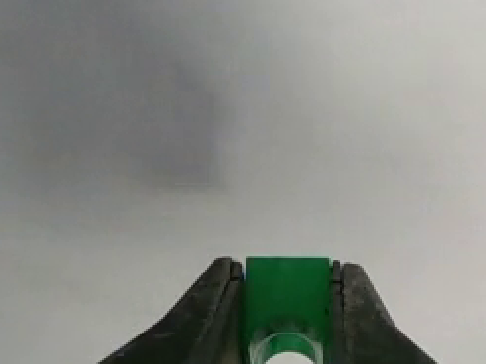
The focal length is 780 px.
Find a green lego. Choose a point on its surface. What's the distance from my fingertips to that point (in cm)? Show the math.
Where the fingertips would meet: at (290, 279), depth ≈ 14.9 cm
Green lego: at (286, 288), depth ≈ 13.2 cm
Ahead = object depth − fingertip depth = 13.2 − 14.9 = -1.7 cm
Right of the fingertips ≈ 0.0 cm
Down from the fingertips ≈ 0.0 cm
Straight-line distance = √(ahead² + right² + down²) = √((-1.7)² + 0.0² + 0.0²) = 1.7 cm
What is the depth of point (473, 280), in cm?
25.8
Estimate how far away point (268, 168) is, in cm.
21.0
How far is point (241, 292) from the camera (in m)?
0.13
